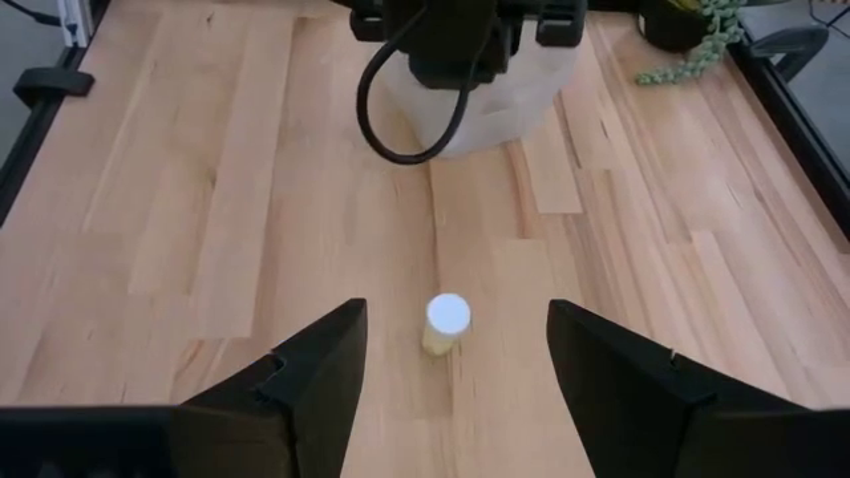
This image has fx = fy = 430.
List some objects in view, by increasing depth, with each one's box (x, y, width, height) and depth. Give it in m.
- small white cylinder: [422, 293, 49, 63]; 0.258 m
- white plastic container: [379, 21, 197, 134]; 0.370 m
- green succulent plant: [635, 0, 111, 85]; 0.462 m
- black plant pot: [639, 0, 70, 53]; 0.483 m

